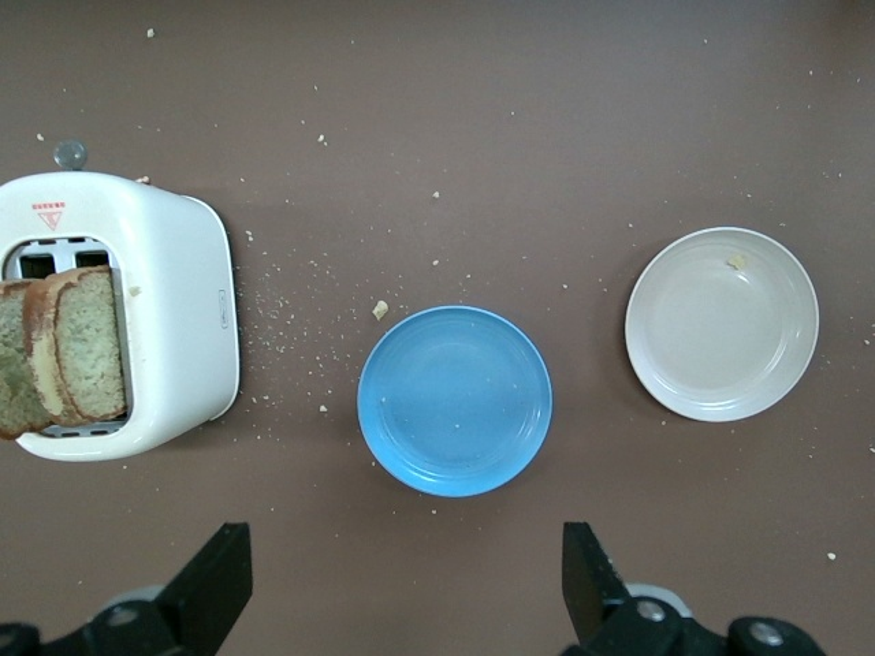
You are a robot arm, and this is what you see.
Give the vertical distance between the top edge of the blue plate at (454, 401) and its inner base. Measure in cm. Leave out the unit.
1.8
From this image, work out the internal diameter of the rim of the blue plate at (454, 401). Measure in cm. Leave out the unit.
18.5
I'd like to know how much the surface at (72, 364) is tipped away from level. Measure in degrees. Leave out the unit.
71
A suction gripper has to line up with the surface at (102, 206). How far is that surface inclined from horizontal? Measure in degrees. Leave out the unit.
6
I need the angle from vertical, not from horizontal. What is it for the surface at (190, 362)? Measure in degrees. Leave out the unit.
2
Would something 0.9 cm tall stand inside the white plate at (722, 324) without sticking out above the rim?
yes
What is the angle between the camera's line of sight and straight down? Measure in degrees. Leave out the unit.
4
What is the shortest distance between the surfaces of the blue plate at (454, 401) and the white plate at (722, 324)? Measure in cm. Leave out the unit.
8.5
